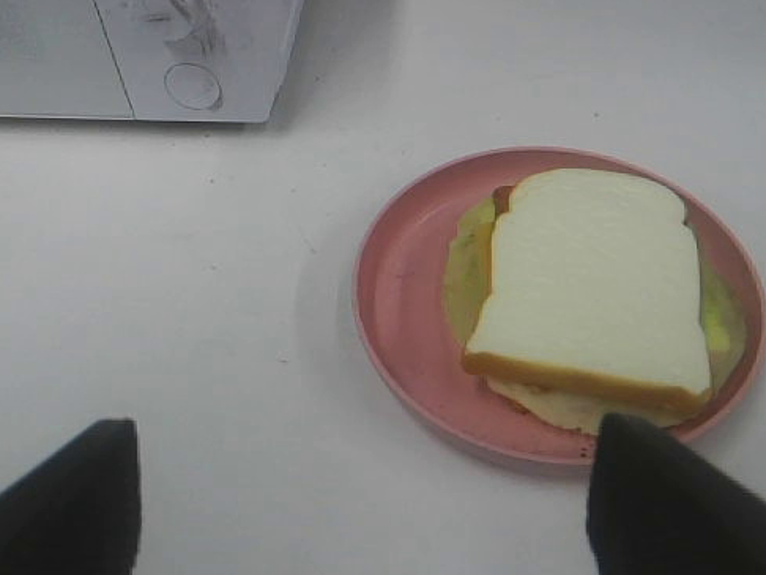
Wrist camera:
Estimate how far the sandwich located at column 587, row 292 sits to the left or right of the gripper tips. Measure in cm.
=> 11.4 cm to the right, more or less.
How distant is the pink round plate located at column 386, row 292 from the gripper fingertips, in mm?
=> My estimate: 328 mm.
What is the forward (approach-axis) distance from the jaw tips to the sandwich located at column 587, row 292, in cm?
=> 25.0 cm forward.
